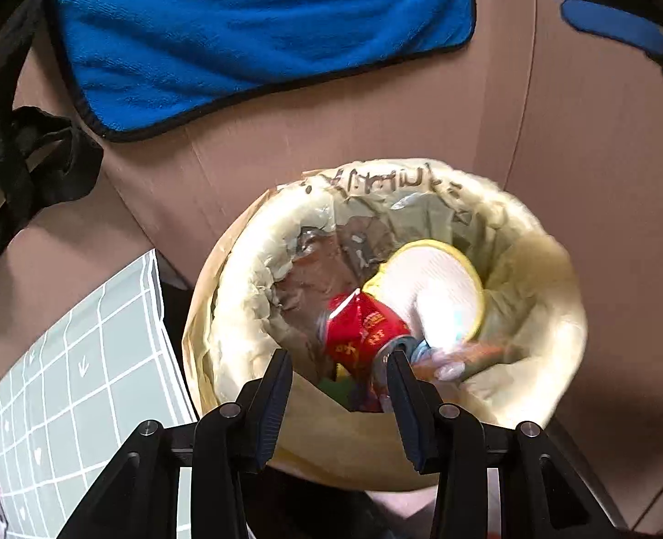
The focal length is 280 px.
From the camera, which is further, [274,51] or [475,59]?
[475,59]

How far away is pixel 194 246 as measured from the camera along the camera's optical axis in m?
0.224

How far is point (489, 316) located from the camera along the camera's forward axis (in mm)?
189

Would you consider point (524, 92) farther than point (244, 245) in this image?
Yes

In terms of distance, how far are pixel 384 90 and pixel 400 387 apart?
242mm

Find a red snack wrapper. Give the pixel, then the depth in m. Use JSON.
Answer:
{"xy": [364, 327], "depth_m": 0.249}

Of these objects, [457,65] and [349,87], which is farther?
[457,65]

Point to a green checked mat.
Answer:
(63,387)

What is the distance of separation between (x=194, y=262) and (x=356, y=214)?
150mm

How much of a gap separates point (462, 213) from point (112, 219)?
27.7 centimetres

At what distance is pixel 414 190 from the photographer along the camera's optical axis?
219 mm

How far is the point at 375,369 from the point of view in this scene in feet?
0.733

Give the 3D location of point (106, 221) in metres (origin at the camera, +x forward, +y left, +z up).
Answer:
(0.162, 0.171, 0.039)

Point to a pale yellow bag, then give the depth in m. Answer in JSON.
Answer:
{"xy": [562, 327], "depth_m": 0.113}

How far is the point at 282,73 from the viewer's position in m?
0.157

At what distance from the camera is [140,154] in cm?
15.1

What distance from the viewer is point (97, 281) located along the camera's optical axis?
0.182 metres

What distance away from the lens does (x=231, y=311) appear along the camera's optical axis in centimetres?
14.6

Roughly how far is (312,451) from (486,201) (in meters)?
0.204

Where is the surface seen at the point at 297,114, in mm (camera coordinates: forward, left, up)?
(198, 27, 122)
